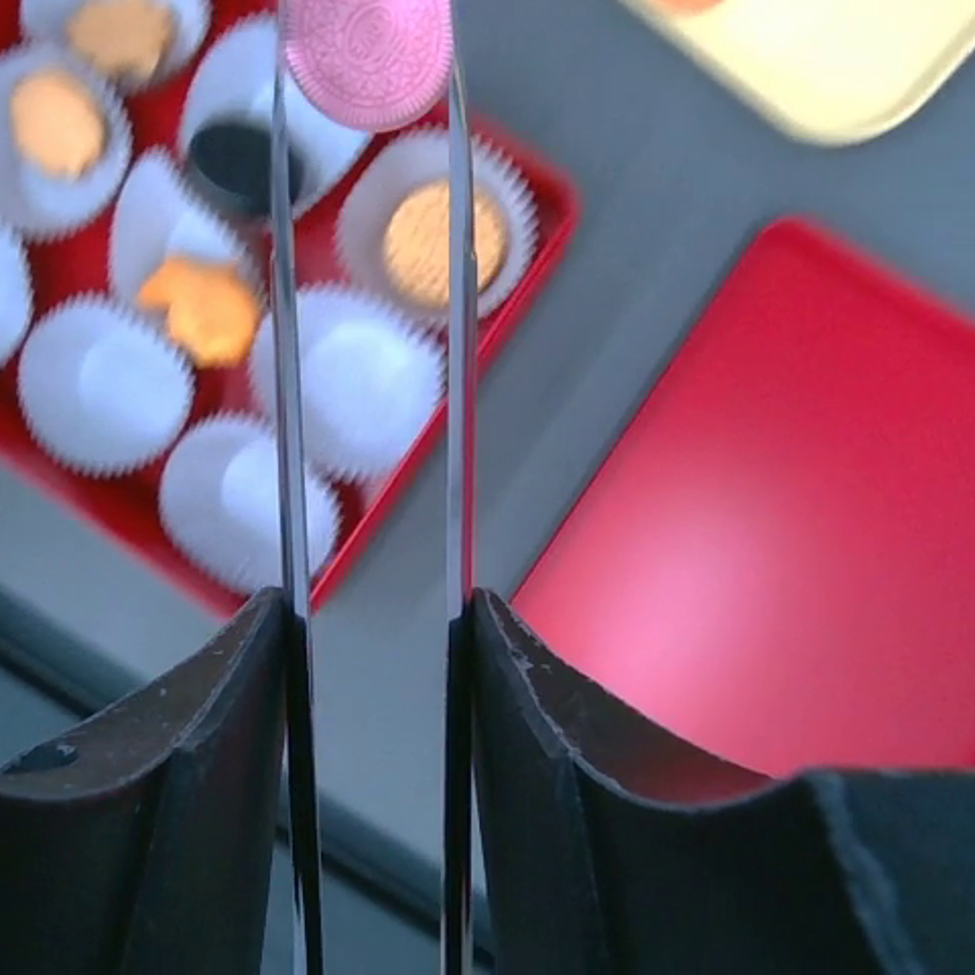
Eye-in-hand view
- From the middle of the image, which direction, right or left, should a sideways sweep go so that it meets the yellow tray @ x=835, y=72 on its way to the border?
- Right.
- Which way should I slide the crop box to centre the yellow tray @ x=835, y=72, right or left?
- Right.
